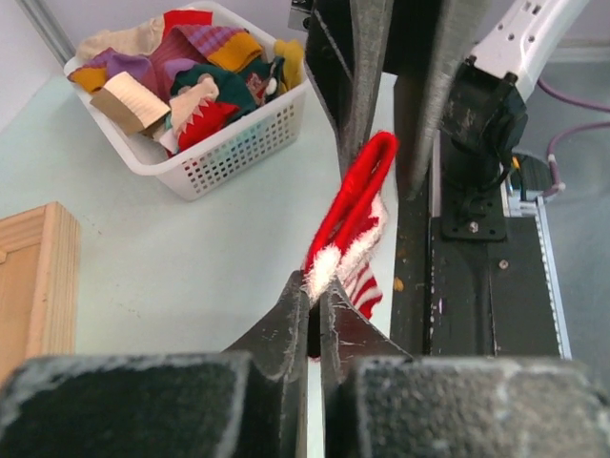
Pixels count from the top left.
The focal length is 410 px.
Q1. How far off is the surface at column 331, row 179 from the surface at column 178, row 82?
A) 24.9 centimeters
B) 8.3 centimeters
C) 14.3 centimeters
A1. A)

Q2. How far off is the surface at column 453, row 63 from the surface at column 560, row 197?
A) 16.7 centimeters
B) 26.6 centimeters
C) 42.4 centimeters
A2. C)

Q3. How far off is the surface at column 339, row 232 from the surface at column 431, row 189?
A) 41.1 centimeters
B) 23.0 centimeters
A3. A)

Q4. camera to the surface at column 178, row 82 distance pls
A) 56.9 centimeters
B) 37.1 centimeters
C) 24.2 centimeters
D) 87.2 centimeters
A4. A)

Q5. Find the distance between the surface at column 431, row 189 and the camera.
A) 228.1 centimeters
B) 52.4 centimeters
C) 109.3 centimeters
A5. B)

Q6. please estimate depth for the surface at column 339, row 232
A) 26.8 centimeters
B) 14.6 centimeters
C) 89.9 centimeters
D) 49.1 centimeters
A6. B)

